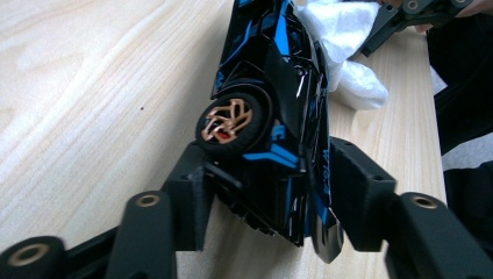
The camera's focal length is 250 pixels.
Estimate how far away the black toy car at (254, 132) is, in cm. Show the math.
Physical size: about 4.2 cm
Edge pixels: (197, 138), (327, 126)
Size in pixels = sqrt((327 - 197)^2 + (138 - 126)^2) = 131 px
Depth = focal length * physical size / size in pixels = 250 * 4.2 / 131 = 8.0 cm
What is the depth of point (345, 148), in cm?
8.5
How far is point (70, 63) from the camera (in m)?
0.127
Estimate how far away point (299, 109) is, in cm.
7.8
